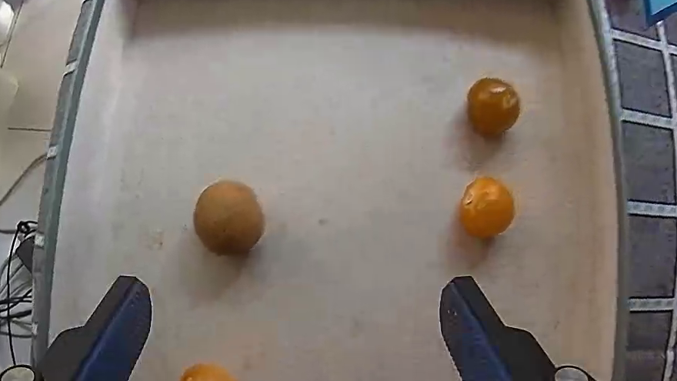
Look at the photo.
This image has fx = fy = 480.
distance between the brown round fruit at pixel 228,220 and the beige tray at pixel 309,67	8 cm.
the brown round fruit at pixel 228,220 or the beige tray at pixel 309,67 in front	The brown round fruit.
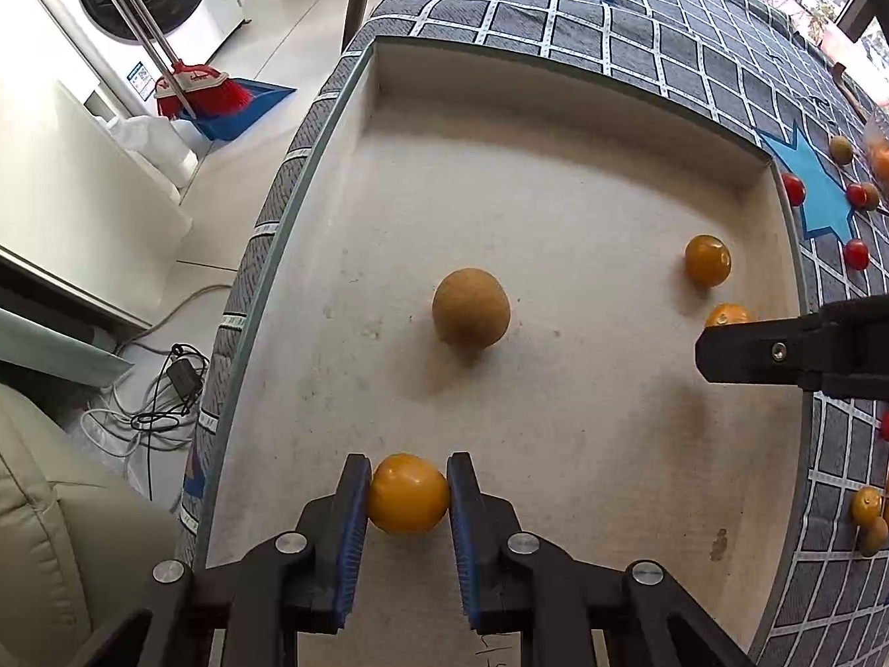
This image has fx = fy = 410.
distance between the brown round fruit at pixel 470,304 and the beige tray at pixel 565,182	9 cm.
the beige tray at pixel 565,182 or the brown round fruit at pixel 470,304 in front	The brown round fruit.
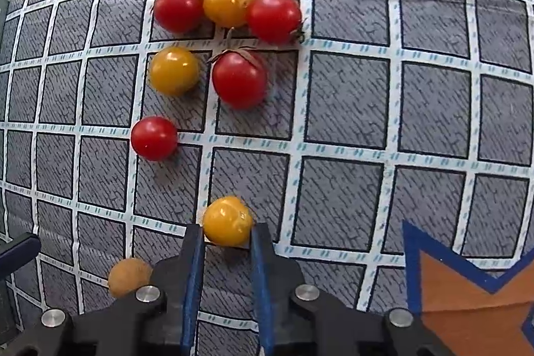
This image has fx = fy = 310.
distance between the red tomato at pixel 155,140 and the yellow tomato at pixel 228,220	5 cm.
